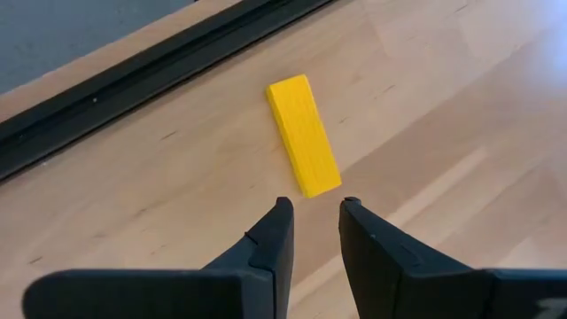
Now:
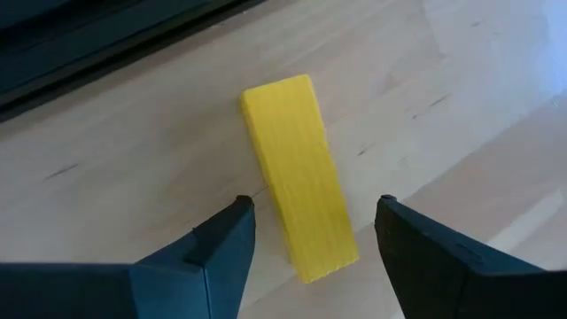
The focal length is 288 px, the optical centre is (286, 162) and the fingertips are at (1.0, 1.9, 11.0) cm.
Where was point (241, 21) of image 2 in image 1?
[264, 46]
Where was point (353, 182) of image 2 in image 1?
[336, 140]
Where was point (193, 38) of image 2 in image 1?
[236, 58]
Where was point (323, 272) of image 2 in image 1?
[321, 190]
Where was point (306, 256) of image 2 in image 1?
[309, 179]
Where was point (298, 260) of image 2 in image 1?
[304, 182]
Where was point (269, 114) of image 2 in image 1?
[284, 99]
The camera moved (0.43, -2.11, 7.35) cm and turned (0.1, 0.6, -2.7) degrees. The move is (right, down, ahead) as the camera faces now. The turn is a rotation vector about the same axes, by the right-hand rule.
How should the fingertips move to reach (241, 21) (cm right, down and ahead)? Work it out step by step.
In image 1: (264, 46)
Lens distortion: small
With the camera's turn undone = (264, 46) rotated by (-0.1, -0.6, 2.7) degrees = (266, 46)
Disparity in x = 266 − 241 = 25 px
Pixels from centre = 266 − 286 = -20 px
Depth = (focal length × move right − pixels from centre × move ahead) ÷ disparity = (288 × 0.43 − (-20) × 7.35) ÷ 25 = (123.84 − (-147)) ÷ 25 = 270.84 ÷ 25 = 10.8 cm
Right of the camera = (x − centre x) × depth ÷ focal length = (241 − 286) × 10.8 ÷ 288 = -1.7 cm
Down from the camera = (y − centre y) × depth ÷ focal length = (21 − 162) × 10.8 ÷ 288 = -5.3 cm
Offset = (right, down, depth) − fingertips = (-1.7, -5.3, 10.8) − (1.0, 1.9, 11.0) = (-2.7, -7.2, -0.2) cm
Would the fingertips close on that exact spot? no
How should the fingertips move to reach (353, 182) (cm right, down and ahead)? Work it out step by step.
In image 1: (336, 140)
Lens distortion: small
With the camera's turn undone = (336, 140) rotated by (-0.1, -0.6, 2.7) degrees = (334, 143)
Disparity in y = 143 − 182 = -39 px
Pixels from centre = 143 − 162 = -19 px
Depth = (focal length × move down − pixels from centre × move ahead) ÷ disparity = (288 × (-2.11) − (-19) × 7.35) ÷ (-39) = (-607.68 − (-139.65)) ÷ (-39) = -468.03 ÷ (-39) = 12.0 cm
Right of the camera = (x − centre x) × depth ÷ focal length = (353 − 286) × 12.0 ÷ 288 = 2.8 cm
Down from the camera = (y − centre y) × depth ÷ focal length = (182 − 162) × 12.0 ÷ 288 = 0.8 cm
Offset = (right, down, depth) − fingertips = (2.8, 0.8, 12.0) − (1.0, 1.9, 11.0) = (1.8, -1.1, 1.0) cm
Would the fingertips close on that exact spot? maybe
